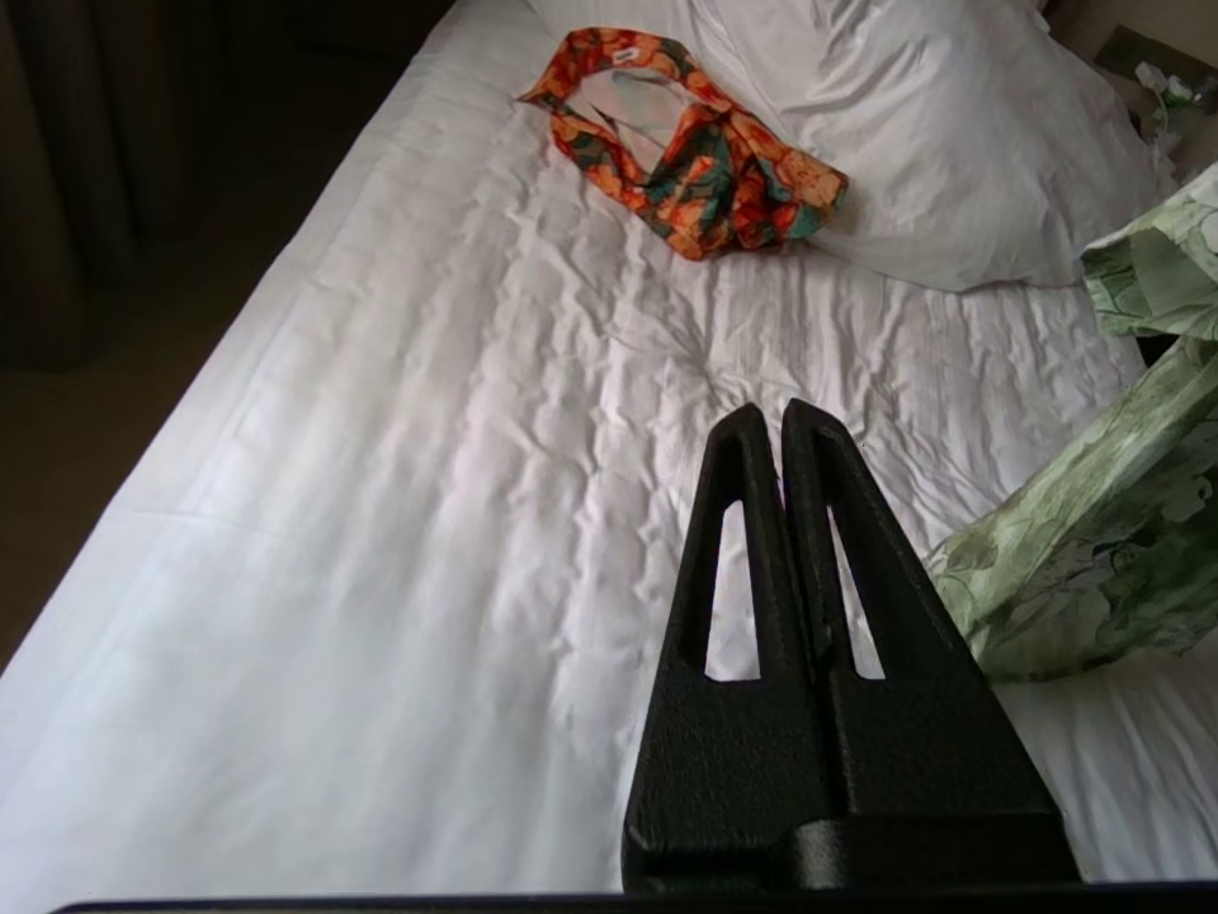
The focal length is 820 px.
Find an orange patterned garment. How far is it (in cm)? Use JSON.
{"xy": [700, 164], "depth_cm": 102.6}
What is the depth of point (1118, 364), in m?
1.222
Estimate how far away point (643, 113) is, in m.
1.081
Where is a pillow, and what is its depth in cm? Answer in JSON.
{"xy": [966, 140], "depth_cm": 108.9}
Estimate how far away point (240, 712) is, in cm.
55.3
